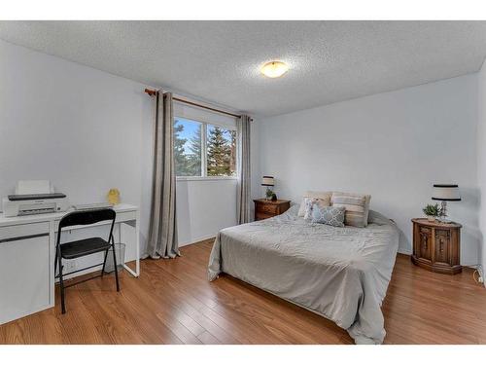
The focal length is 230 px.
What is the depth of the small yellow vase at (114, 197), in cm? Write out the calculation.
Endpoints: (113, 188), (113, 205)
True size ≈ 20.6 cm
Size in the image = 205 - 188 = 17 px
Distance from the camera = focal length * true size / size in the image = 230 * 20.6 / 17 = 278.7 cm
